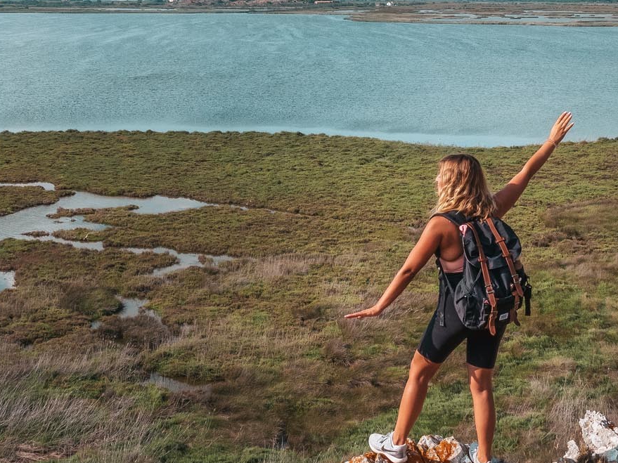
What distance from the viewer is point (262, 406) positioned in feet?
51.4

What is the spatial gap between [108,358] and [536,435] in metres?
9.66

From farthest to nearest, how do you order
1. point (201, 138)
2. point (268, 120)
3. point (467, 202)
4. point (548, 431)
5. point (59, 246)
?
point (268, 120), point (201, 138), point (59, 246), point (548, 431), point (467, 202)

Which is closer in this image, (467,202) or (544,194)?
(467,202)

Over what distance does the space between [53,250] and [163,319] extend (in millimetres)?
7986

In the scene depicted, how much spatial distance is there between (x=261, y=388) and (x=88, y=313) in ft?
22.5

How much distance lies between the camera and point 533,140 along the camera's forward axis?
4941 centimetres

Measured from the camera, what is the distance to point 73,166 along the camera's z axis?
134 feet

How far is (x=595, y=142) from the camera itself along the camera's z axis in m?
45.4

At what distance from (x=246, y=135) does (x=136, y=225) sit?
19.5 meters

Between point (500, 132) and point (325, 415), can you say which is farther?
point (500, 132)

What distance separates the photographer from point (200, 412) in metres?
15.3

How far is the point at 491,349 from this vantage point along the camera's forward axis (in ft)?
20.1

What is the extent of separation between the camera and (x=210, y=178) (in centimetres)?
3828

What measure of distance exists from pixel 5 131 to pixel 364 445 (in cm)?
4285

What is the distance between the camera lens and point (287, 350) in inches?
723

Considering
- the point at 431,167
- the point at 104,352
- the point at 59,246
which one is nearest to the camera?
the point at 104,352

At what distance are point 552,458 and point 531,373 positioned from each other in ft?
19.1

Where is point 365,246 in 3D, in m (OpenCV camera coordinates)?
(1.94, 0.52, 26.94)

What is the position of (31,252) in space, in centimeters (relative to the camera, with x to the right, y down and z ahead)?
(-904, 67, 2695)

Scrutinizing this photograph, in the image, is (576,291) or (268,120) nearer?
(576,291)

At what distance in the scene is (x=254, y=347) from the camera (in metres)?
18.7

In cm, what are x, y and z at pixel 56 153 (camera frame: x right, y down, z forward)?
(-1353, -425, 4408)
